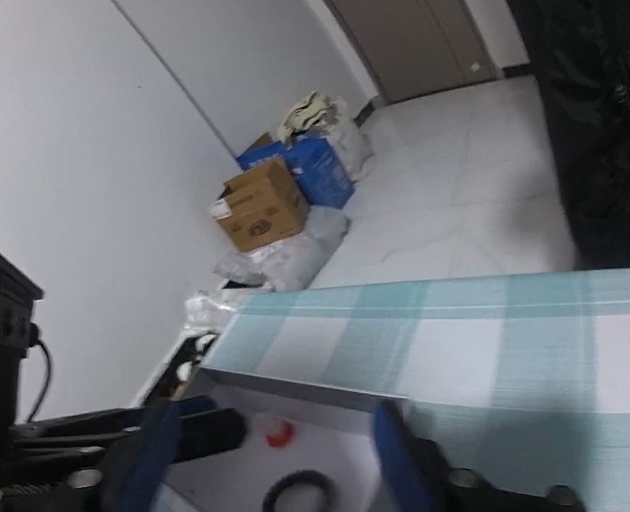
### Camera-to-point at x=217, y=167 range in centimetres?
133 centimetres.

### Camera-to-point at x=368, y=115 range in centimetres?
237 centimetres.

### Camera-to-point at x=46, y=476 range in centimetres?
8 centimetres.

### Camera-to-point at x=182, y=144 range in centimetres?
122 centimetres.

### Camera-to-point at x=62, y=309 range in centimetres?
85 centimetres.

### Camera-to-point at x=184, y=103 range in centimetres?
123 centimetres.

